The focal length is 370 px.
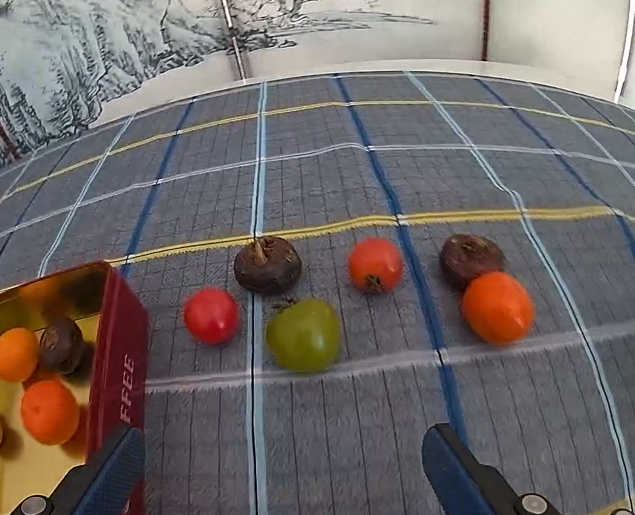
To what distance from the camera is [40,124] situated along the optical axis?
559 millimetres

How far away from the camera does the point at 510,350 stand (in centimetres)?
18.8

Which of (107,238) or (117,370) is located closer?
(117,370)

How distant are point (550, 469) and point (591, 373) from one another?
68 millimetres

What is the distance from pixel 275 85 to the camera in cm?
48.8

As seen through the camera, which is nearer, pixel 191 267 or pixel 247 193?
pixel 191 267

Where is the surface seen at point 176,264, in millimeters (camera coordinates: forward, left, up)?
(257, 101, -3)

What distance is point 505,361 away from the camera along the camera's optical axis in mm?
184

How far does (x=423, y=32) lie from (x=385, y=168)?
50.4cm

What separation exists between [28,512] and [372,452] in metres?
0.15

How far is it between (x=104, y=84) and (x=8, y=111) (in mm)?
213

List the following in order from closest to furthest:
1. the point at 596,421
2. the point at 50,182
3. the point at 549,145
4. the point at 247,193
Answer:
1. the point at 596,421
2. the point at 247,193
3. the point at 549,145
4. the point at 50,182

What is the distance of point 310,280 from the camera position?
0.23 metres

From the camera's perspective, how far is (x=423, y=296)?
0.22 metres

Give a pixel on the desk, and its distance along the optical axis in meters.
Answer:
[347, 488], 0.146 meters

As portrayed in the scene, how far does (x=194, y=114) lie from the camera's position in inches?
17.80

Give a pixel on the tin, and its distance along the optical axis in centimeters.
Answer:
(120, 398), 15.8 centimeters

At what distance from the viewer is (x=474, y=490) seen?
0.220ft

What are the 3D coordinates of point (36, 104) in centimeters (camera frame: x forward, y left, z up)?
(52.6, 52.3, 33.2)
